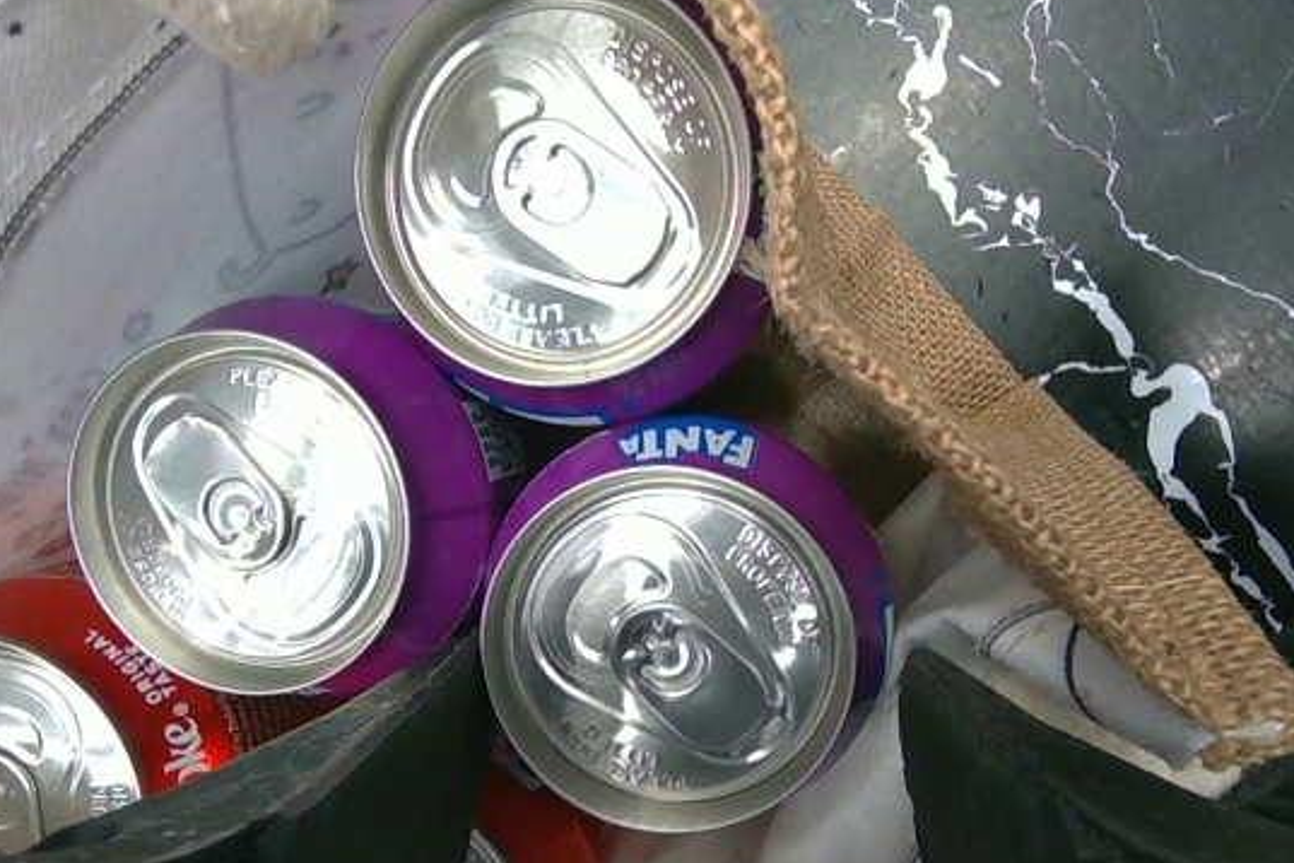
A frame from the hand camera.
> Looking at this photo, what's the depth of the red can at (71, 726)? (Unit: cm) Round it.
It's 15 cm away.
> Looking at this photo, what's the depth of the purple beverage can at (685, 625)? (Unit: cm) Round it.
It's 13 cm away.
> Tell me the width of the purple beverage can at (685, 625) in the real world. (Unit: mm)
58 mm
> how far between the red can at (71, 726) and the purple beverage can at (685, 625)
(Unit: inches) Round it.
Estimated: 4 in.
